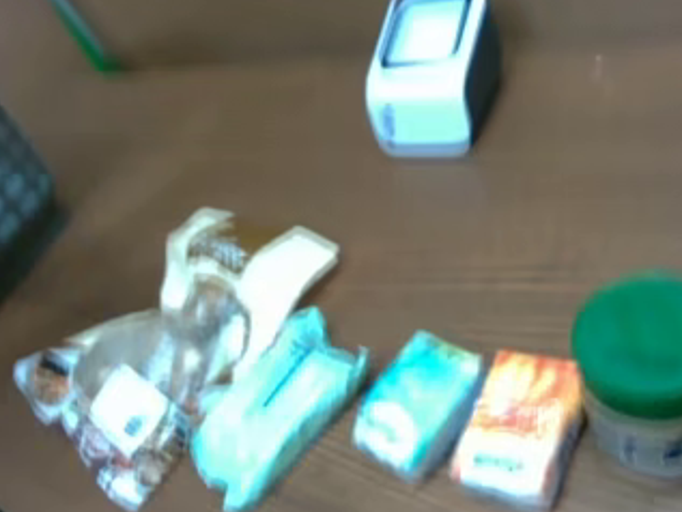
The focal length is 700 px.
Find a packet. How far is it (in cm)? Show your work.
Pixel: (519, 435)
Edges: (473, 411), (573, 444)
Apparent size = sqrt((573 - 473)**2 + (444 - 411)**2) = 105 px
True size ~ 5.3 cm
Depth = focal length * true size / apparent size = 700 * 5.3 / 105 = 35.3 cm
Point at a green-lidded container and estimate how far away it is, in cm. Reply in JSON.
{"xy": [652, 332], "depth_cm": 29.6}
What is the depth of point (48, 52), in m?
1.033
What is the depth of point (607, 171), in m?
0.489
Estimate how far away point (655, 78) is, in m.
0.535
